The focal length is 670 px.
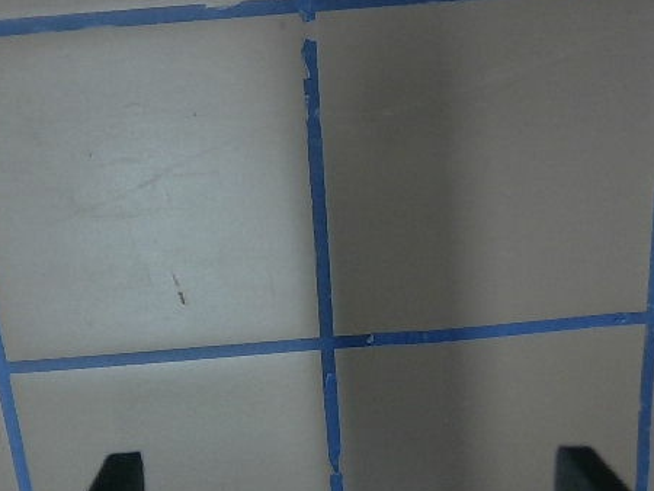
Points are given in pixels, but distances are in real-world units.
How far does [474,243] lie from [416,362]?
0.10 meters

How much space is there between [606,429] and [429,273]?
195 mm

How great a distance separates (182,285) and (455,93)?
0.758 feet

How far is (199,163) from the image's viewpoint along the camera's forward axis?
1.487 feet

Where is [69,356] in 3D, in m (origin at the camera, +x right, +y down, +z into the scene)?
(-0.190, 0.082, 0.490)

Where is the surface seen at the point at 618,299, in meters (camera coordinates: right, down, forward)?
(0.213, 0.040, 0.506)

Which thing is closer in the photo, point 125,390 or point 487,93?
point 487,93

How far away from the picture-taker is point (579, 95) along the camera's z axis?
0.46 meters

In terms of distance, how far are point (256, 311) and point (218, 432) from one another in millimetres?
104

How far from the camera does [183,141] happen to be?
1.470 feet

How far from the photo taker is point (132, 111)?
1.440ft

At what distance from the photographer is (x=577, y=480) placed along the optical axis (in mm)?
138

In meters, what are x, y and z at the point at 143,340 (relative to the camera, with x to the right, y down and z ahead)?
(-0.135, 0.070, 0.490)

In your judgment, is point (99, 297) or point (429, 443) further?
point (429, 443)

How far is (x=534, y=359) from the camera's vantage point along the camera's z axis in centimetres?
51.7

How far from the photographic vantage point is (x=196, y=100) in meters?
0.44

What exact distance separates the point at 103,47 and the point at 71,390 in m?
0.25

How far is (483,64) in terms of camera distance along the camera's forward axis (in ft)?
1.47

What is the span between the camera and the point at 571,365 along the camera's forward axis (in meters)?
0.52

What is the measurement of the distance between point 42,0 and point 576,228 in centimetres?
39.1

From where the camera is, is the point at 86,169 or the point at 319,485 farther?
the point at 319,485
